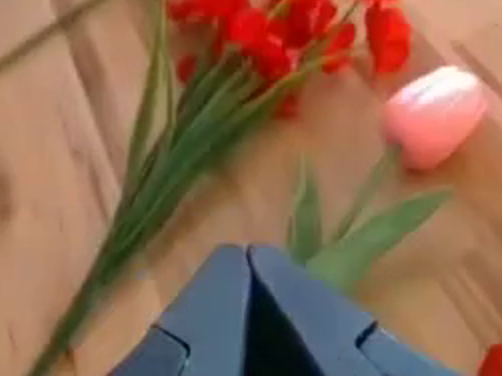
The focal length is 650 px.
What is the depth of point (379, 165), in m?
0.289
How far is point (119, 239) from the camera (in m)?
0.302
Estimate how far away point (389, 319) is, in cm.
24.9
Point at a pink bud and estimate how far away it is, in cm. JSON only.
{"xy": [433, 117], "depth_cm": 26.7}
